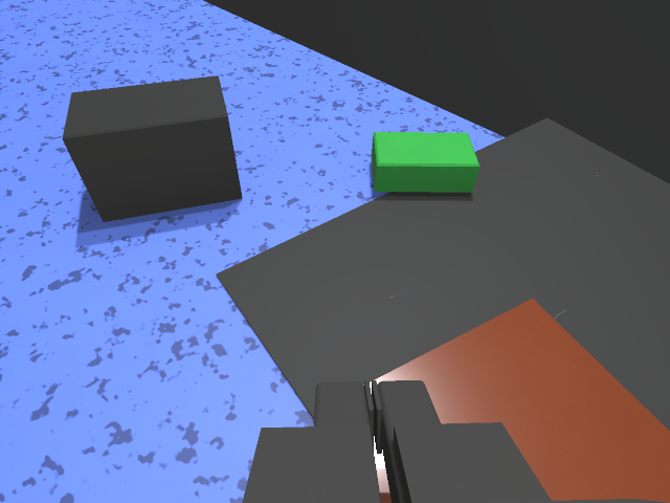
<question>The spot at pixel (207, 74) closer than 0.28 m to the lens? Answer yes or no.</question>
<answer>no</answer>
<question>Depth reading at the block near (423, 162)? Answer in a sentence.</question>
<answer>The z-distance from the camera to the block near (423, 162) is 0.249 m.</answer>
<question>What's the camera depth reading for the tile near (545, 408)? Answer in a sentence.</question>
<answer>From the viewpoint of this photo, the tile near (545, 408) is 0.171 m away.</answer>
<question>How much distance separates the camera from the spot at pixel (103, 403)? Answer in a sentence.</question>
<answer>The distance between the lens and the spot at pixel (103, 403) is 0.177 m.</answer>
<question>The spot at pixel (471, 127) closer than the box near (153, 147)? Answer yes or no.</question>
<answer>no</answer>
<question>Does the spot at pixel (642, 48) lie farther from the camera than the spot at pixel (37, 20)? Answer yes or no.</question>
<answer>yes</answer>
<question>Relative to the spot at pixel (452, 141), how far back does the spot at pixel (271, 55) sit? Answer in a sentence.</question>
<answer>Depth-wise, the spot at pixel (271, 55) exceeds the spot at pixel (452, 141) by 0.120 m.</answer>
